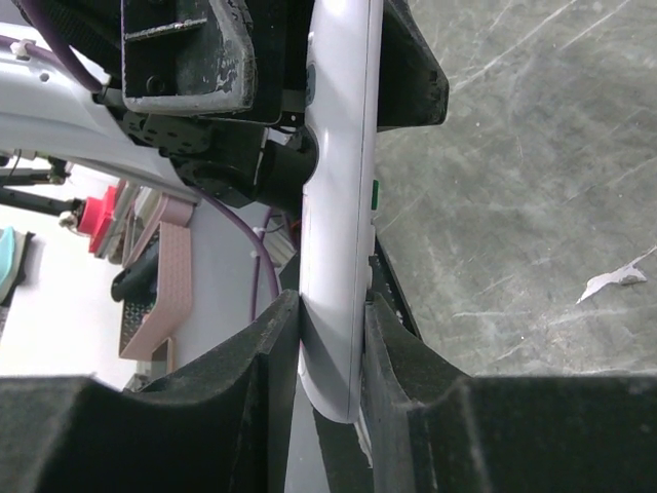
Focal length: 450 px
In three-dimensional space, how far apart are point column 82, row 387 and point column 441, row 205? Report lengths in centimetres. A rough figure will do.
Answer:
Around 31 centimetres, point to point.
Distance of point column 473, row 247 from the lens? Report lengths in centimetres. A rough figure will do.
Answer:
I'd estimate 29 centimetres.
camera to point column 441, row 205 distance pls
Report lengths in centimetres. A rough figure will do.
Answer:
The depth is 33 centimetres.
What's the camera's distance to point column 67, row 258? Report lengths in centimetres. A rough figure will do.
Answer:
Roughly 281 centimetres from the viewpoint.
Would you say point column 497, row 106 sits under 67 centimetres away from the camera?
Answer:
Yes
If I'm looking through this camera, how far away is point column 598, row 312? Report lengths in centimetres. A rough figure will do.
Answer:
Its depth is about 22 centimetres.
